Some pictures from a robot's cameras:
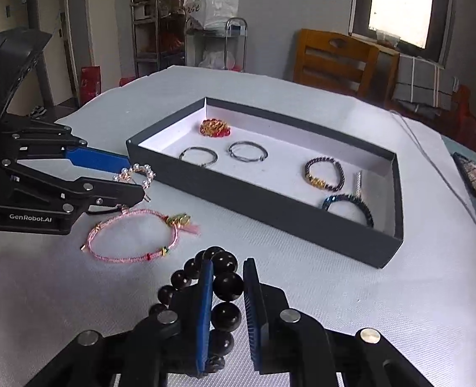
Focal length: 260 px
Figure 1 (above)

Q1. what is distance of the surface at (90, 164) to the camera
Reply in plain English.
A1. The range from the camera to the surface at (90, 164) is 7.7 in.

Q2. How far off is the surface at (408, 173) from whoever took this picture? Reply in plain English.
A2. The distance from the camera to the surface at (408, 173) is 13.3 in.

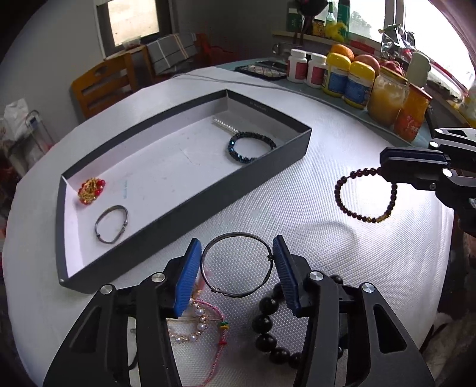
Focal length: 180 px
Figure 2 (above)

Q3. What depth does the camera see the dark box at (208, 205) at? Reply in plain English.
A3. In this image, the depth of the dark box at (208, 205) is roughly 6.0 in.

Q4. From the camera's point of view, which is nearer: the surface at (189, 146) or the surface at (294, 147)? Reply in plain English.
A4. In the depth comparison of the surface at (189, 146) and the surface at (294, 147), the closer one is the surface at (294, 147).

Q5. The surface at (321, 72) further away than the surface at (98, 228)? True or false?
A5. True.

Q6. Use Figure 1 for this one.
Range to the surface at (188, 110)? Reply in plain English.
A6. Along the camera's viewing axis, the surface at (188, 110) is 14.0 in out.

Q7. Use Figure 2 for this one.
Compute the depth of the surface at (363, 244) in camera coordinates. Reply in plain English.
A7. The camera is separated from the surface at (363, 244) by 5.6 in.

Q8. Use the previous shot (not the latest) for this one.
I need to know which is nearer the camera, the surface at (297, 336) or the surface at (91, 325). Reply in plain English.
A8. Of the surface at (297, 336) and the surface at (91, 325), the lower depth value goes to the surface at (297, 336).

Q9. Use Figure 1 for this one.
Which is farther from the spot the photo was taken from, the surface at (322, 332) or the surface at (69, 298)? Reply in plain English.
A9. Between the surface at (69, 298) and the surface at (322, 332), the one that lies farther from the camera is the surface at (69, 298).

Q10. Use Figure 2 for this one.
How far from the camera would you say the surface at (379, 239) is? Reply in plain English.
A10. The range from the camera to the surface at (379, 239) is 5.6 in.

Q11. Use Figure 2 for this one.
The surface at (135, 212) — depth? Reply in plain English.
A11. Measured from the camera, the surface at (135, 212) is 6.8 in away.

